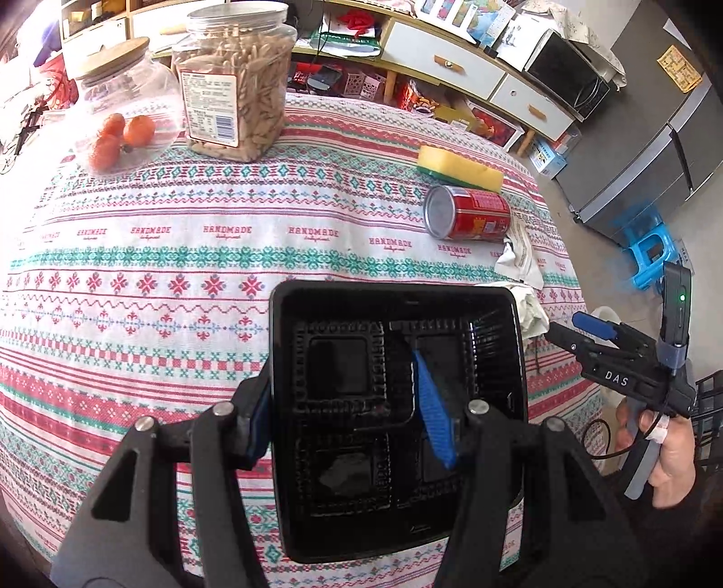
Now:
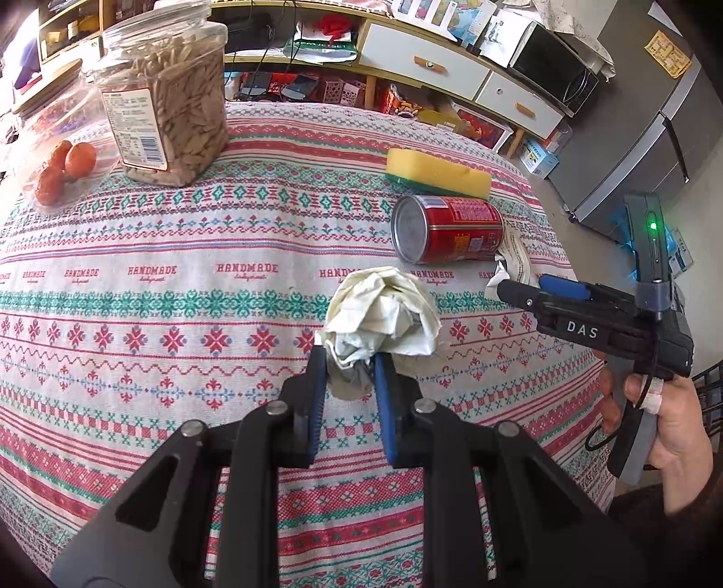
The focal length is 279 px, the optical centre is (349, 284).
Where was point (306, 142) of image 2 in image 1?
[351, 134]
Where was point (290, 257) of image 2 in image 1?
[347, 226]
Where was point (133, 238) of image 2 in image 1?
[205, 202]
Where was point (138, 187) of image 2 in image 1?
[203, 160]
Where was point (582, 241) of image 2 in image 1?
[585, 241]
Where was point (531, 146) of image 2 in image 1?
[540, 147]
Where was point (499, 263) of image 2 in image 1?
[507, 244]
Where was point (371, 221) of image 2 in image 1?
[407, 204]
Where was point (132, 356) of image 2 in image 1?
[211, 300]
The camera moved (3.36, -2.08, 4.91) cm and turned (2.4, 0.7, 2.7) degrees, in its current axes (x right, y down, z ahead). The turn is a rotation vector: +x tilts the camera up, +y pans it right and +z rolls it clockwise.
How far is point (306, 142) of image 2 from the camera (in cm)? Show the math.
Match in image 1: (351, 134)
Lens distortion: too large to triangulate
Estimated depth ≈ 25.1 cm
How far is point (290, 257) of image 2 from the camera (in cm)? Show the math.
Match in image 1: (347, 226)
Lens distortion: small
Corrected for the turn = (347, 226) rotated by (-2.4, -0.7, -2.7) degrees = (341, 238)
Disparity in x = 341 - 290 = 51 px
Pixels from centre = 341 - 349 = -8 px
Depth = (focal length * move right - pixels from centre * move ahead) / disparity = (279 * 3.36 - (-8) * 4.91) / 51 = (937.44 - (-39.28)) / 51 = 976.72 / 51 = 19.2 cm
